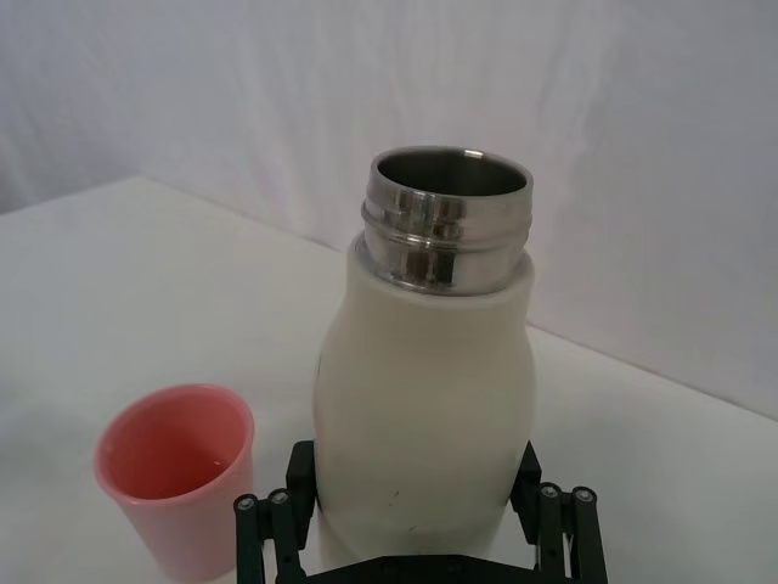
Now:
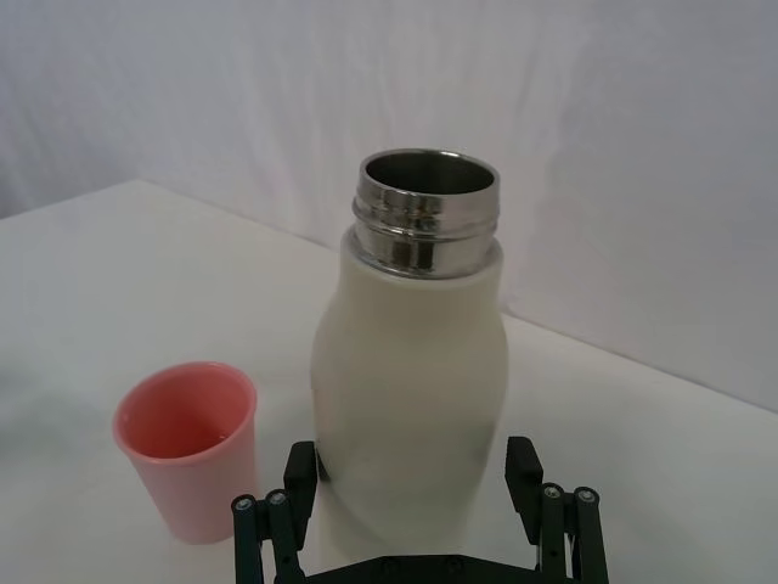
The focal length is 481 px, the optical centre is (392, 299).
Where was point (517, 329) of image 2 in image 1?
[533, 339]
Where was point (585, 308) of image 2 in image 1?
[607, 319]
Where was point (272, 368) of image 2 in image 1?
[274, 381]
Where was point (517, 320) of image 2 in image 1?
[535, 330]
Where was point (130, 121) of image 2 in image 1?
[129, 115]
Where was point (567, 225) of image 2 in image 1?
[590, 231]
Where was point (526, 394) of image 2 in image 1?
[545, 413]
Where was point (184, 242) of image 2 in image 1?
[183, 243]
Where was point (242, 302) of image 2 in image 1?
[243, 308]
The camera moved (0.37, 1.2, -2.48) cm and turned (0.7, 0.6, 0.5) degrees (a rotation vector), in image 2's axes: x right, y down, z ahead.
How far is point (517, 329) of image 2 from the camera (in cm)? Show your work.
Match in image 1: (533, 339)
Lens distortion: small
Corrected for the turn = (533, 339) rotated by (-0.7, -0.6, -0.5) degrees = (528, 344)
Disparity in y = 344 - 329 = 15 px
Pixels from centre = 344 - 299 = 45 px
Depth = (focal length × move down - pixels from centre × move ahead) / disparity = (481 × 1.2 - 45 × (-2.48)) / 15 = (577.2 - (-111.6)) / 15 = 688.8 / 15 = 45.9 cm
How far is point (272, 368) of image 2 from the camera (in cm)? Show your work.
Match in image 1: (274, 381)
Lens distortion: small
Corrected for the turn = (274, 381) rotated by (-0.7, -0.6, -0.5) degrees = (269, 388)
Disparity in y = 388 - 368 = 20 px
Pixels from centre = 388 - 299 = 89 px
Depth = (focal length × move down - pixels from centre × move ahead) / disparity = (481 × 1.2 - 89 × (-2.48)) / 20 = (577.2 - (-220.72)) / 20 = 797.92 / 20 = 39.9 cm
